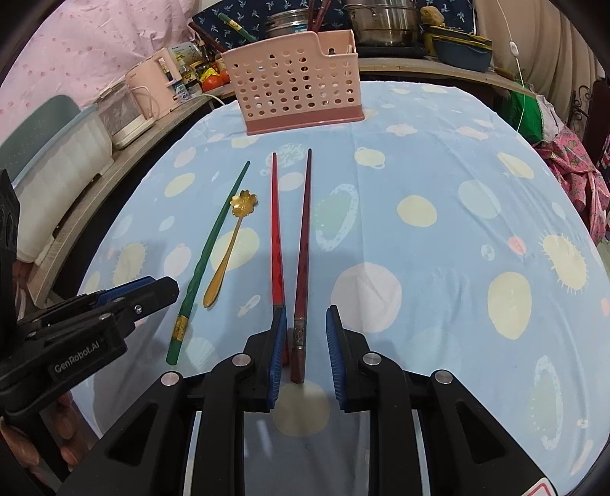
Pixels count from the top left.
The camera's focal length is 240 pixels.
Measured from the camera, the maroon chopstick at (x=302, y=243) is 18.1 centimetres away.
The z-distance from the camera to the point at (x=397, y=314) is 13.5 centimetres.
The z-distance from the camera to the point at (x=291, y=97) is 27.8 centimetres.
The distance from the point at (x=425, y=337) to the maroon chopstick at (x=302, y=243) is 11.0 centimetres.
